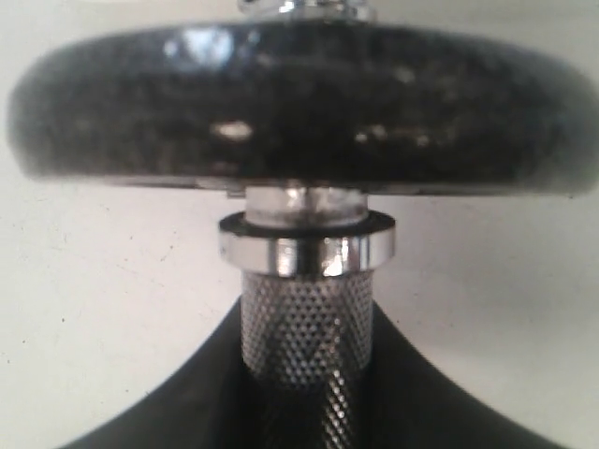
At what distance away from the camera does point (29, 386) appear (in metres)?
0.210

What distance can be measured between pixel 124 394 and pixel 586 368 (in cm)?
16.9

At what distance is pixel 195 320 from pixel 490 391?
0.357ft

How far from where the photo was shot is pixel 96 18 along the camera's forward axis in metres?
0.203

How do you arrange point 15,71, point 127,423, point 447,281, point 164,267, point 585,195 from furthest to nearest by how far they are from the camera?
point 15,71 > point 164,267 > point 447,281 > point 585,195 > point 127,423

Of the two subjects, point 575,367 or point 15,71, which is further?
point 15,71

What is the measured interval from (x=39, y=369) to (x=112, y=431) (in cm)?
17.5

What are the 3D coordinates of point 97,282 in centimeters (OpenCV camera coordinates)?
(-8.6, 3.4, 19.9)

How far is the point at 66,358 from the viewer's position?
203mm

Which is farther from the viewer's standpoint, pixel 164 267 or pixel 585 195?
pixel 164 267

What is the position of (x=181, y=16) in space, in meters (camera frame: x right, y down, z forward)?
(-0.047, -0.075, 0.187)

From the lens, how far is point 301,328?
78 mm

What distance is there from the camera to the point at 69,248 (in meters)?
0.205

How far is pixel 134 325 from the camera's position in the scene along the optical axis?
0.629 ft

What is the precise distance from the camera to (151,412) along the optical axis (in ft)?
0.224

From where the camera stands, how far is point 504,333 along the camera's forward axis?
0.143 metres

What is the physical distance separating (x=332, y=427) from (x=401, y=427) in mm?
18

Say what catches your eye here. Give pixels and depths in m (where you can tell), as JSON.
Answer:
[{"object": "disc", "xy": [300, 103]}, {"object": "knurled bar", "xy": [304, 328], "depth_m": 0.078}, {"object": "chrome collar", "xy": [304, 248], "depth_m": 0.074}]
